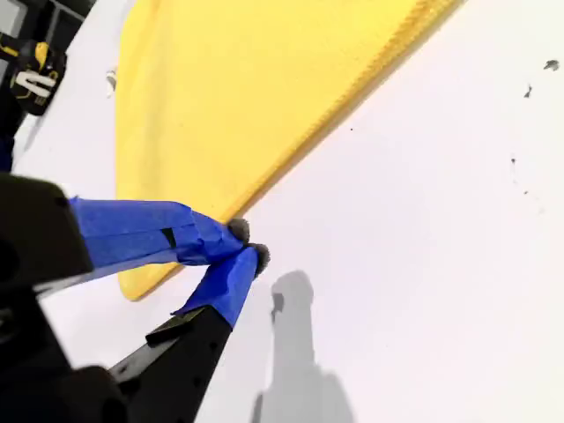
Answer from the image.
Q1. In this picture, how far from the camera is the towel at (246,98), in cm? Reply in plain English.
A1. Seen from the camera, the towel at (246,98) lies at a depth of 19.9cm.

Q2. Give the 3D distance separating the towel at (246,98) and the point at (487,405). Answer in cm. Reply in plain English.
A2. Measured point to point, the towel at (246,98) and the point at (487,405) are 16.1cm apart.

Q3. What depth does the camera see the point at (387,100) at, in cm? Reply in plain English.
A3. In camera coordinates, the point at (387,100) has a depth of 13.9cm.

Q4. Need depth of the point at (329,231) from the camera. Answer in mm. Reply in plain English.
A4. The point at (329,231) appears at a camera distance of 144mm.

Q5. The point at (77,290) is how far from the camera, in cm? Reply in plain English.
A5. Measured from the camera, the point at (77,290) is 30.7cm away.

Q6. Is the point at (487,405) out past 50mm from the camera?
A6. Yep.

